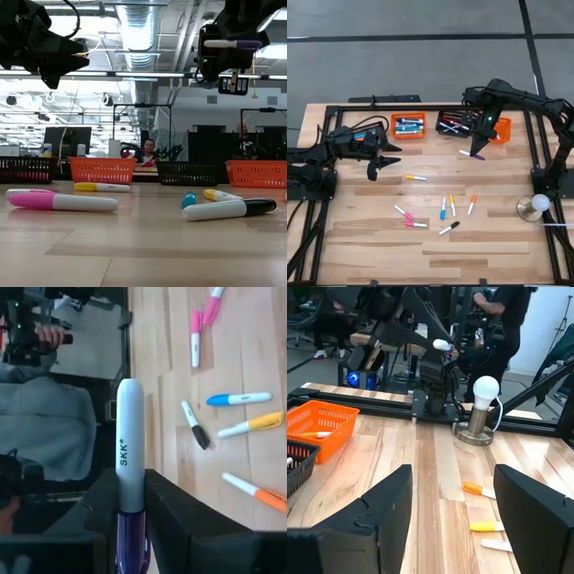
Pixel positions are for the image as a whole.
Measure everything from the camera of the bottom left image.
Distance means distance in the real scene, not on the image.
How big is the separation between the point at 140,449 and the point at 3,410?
0.67 meters

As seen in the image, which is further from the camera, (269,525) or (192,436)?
(192,436)

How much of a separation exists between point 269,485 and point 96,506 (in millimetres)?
290

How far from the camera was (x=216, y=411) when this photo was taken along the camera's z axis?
38.0 cm

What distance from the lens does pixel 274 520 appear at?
1.004 ft

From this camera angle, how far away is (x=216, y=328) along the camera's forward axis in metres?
0.39

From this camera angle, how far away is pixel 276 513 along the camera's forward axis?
0.30 meters

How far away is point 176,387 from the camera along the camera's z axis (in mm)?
453

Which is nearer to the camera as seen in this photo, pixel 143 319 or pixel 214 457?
pixel 214 457

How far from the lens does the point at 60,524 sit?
0.196 ft

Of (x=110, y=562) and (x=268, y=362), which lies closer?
(x=110, y=562)

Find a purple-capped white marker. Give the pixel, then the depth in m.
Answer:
[129,462], 0.095 m

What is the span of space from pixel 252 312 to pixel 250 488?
0.21 m

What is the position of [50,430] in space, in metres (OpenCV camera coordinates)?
(-0.256, -0.001, 0.683)

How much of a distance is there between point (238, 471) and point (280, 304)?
0.20 meters

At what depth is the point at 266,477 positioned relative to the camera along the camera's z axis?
12.46 inches

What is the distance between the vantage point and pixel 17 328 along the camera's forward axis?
1.635ft

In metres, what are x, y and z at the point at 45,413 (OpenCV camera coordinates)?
(-0.269, -0.047, 0.681)
